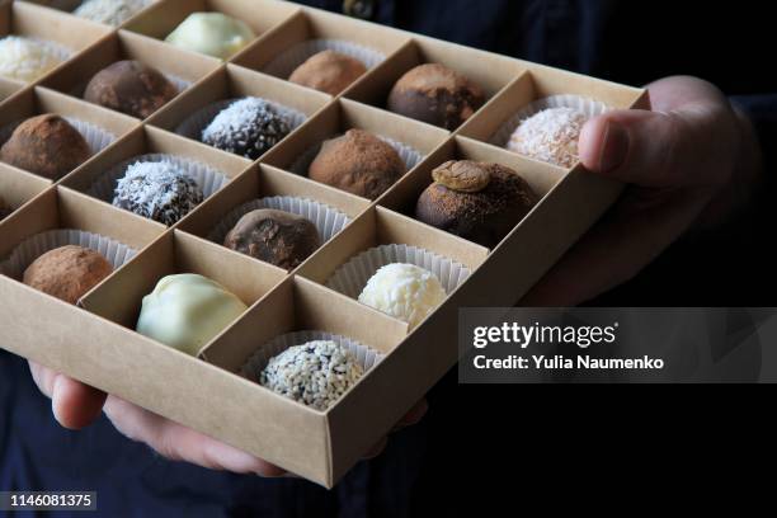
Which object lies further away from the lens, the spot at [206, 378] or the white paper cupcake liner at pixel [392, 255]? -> The white paper cupcake liner at pixel [392, 255].
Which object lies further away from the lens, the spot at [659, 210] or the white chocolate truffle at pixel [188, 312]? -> The spot at [659, 210].
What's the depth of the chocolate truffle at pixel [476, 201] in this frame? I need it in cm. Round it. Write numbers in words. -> Forty-three centimetres.
